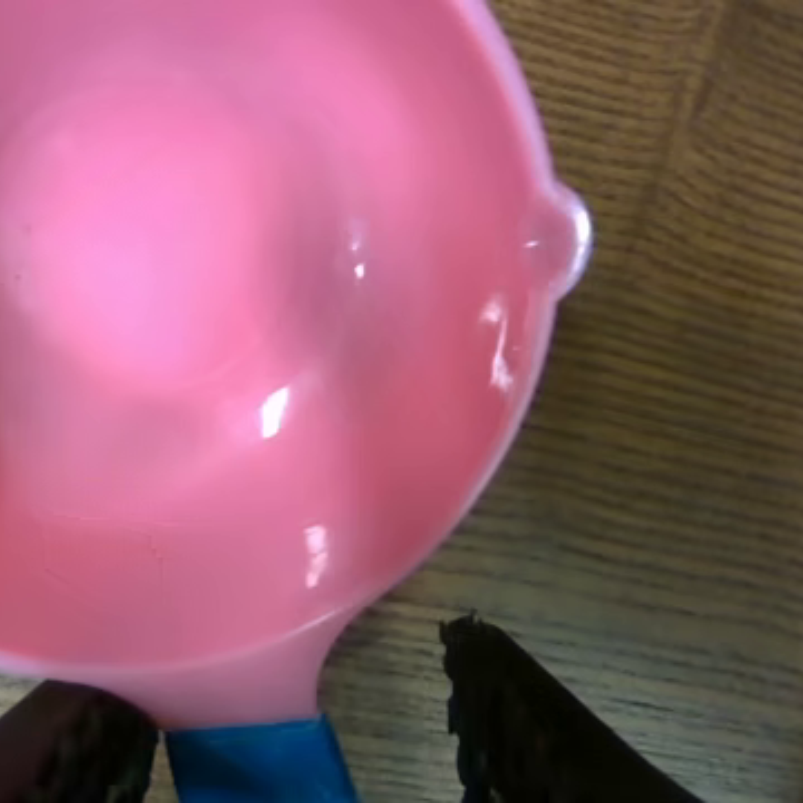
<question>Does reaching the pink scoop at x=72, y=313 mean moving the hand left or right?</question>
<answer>left</answer>
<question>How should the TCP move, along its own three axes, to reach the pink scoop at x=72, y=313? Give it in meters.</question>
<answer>left: 0.028 m, up: 0.044 m, forward: 0.011 m</answer>
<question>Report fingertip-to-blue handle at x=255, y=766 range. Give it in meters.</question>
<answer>about 0.018 m</answer>
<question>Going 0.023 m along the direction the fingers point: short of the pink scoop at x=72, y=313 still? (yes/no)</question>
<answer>no</answer>
